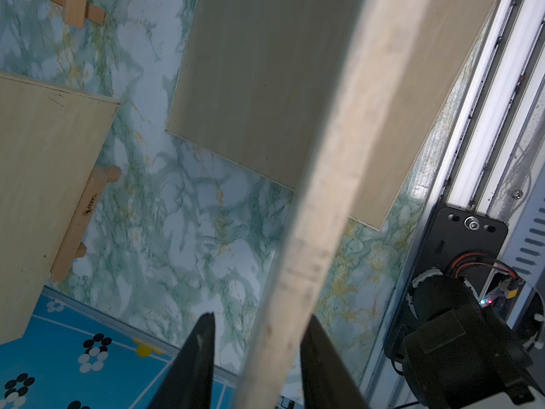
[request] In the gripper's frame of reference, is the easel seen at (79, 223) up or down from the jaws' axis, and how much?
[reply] Go 19 centimeters down.
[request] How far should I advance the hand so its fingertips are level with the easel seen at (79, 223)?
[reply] About 30 centimeters, forward only.
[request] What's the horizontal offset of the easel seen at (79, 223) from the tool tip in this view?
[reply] Should be 26 centimeters left.
